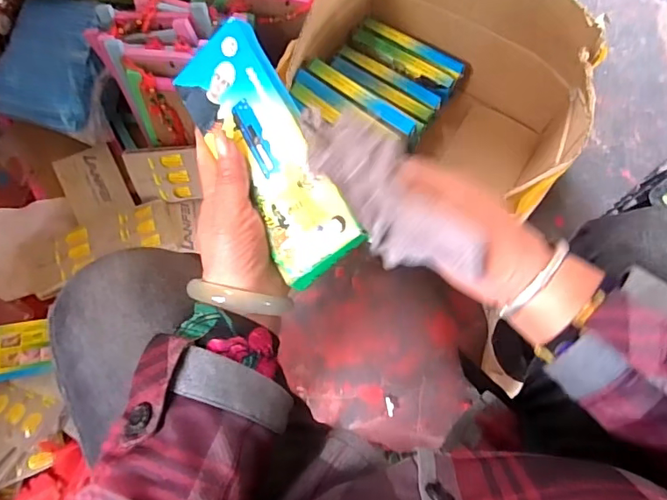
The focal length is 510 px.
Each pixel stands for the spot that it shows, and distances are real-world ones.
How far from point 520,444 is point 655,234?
0.628ft

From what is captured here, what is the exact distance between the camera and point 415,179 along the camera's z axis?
0.977 feet

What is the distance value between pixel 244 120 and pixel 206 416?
196 millimetres

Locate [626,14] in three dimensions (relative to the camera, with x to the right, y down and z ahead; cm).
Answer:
(54.1, -43.5, 90.7)

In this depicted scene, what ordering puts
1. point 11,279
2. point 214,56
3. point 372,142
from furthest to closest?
1. point 11,279
2. point 214,56
3. point 372,142

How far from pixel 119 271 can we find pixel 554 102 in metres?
0.694

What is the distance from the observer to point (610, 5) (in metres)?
0.913

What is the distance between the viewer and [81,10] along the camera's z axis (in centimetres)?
79.9

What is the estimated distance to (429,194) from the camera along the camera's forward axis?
0.297 metres

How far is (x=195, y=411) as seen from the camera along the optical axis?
1.043 feet

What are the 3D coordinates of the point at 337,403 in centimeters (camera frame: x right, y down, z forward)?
(0.8, 24.0, 79.9)

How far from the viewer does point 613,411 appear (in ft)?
0.996

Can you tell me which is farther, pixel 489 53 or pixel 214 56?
pixel 489 53

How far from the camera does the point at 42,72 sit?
0.771 metres

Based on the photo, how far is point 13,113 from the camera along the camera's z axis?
0.803 m

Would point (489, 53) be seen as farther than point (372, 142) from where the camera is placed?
Yes

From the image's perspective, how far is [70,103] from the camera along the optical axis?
0.754 metres

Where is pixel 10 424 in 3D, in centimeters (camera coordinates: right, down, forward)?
(-45.6, 24.7, 74.4)

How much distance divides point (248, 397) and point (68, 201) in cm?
63.6

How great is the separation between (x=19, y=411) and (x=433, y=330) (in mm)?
619

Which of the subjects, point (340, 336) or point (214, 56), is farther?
point (340, 336)

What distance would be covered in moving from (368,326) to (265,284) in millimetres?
480

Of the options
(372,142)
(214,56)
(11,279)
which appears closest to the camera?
(372,142)
